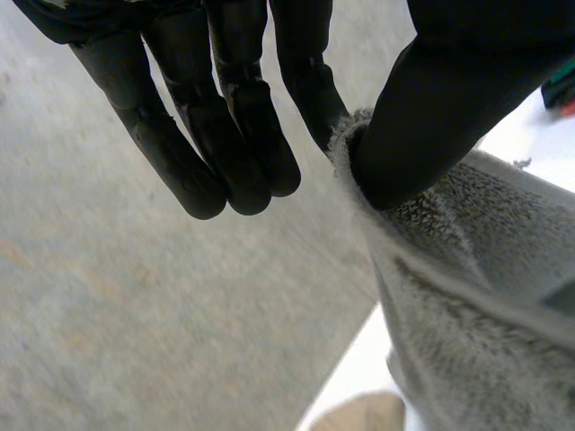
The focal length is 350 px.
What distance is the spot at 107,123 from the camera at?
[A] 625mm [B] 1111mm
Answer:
A
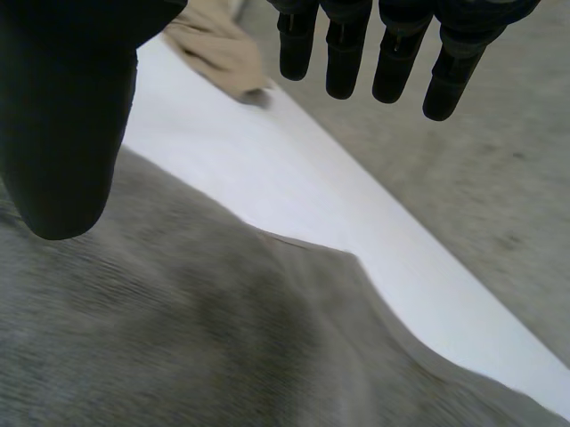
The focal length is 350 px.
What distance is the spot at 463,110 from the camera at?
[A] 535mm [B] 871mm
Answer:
A
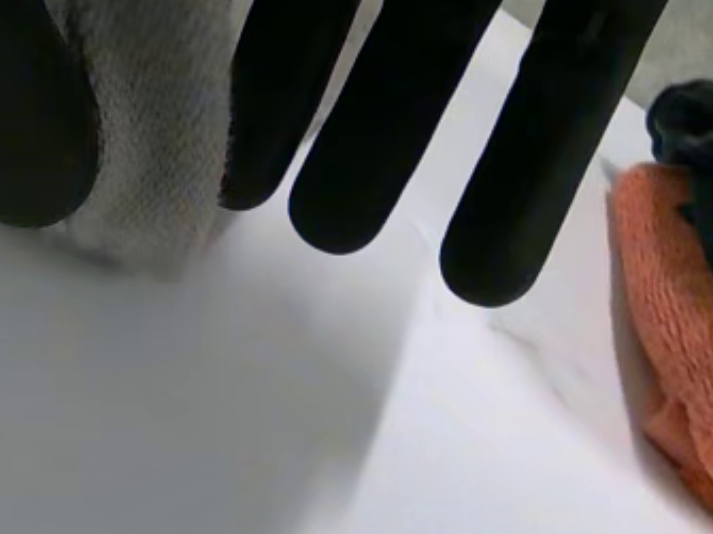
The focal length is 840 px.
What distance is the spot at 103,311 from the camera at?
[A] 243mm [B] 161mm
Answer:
B
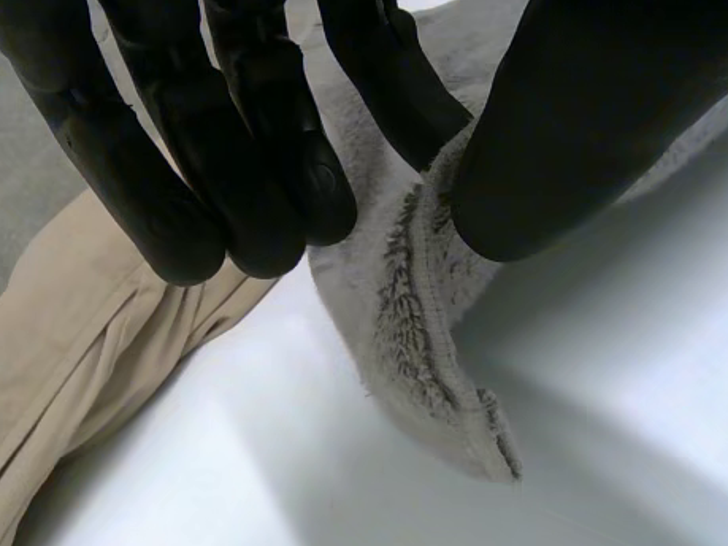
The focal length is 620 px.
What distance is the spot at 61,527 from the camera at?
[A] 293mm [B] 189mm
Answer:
A
